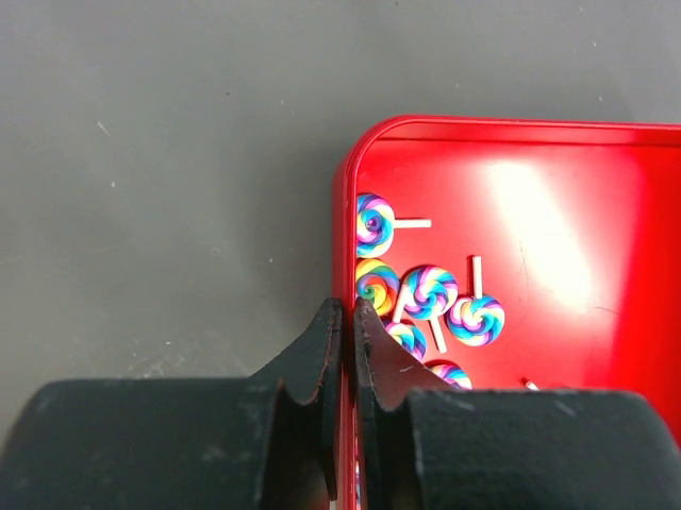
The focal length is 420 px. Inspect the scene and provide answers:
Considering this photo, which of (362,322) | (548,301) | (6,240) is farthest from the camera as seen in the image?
(548,301)

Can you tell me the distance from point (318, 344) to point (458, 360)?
11.5 centimetres

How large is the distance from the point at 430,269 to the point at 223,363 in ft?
0.34

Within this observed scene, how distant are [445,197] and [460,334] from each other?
63 millimetres

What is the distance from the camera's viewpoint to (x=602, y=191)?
202mm

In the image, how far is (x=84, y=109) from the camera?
0.555ft

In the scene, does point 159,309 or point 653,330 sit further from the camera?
point 653,330

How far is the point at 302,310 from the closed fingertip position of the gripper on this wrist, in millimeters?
49

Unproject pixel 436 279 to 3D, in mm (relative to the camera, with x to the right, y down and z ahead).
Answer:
(41, 11, 186)

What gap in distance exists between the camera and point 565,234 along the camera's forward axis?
200 mm

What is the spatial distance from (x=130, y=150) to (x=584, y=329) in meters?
0.23

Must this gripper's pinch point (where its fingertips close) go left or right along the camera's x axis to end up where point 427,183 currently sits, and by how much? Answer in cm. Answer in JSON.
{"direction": "right", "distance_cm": 3.5}

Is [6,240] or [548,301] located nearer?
[6,240]

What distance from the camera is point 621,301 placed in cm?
20.9

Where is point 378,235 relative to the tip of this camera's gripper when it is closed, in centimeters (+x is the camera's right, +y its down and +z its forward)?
(1.3, -2.8, 2.9)

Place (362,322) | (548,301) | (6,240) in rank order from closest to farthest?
(362,322)
(6,240)
(548,301)

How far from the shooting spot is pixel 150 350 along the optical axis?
0.18 metres

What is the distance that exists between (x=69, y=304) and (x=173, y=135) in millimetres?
84

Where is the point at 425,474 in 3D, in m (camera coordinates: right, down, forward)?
(0.006, 0.016, 0.029)

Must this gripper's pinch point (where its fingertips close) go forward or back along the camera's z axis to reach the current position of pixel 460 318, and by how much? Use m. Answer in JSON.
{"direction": "forward", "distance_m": 0.040}

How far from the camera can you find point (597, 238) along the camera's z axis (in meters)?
0.20

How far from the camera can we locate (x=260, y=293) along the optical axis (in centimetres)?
18.8

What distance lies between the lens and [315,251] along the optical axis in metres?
0.19

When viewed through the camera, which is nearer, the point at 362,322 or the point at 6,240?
the point at 362,322

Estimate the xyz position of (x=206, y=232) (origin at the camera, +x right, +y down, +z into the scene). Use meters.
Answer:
(-0.061, -0.010, 0.182)

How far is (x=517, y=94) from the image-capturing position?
20.5 cm

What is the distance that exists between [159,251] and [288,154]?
7.1 cm
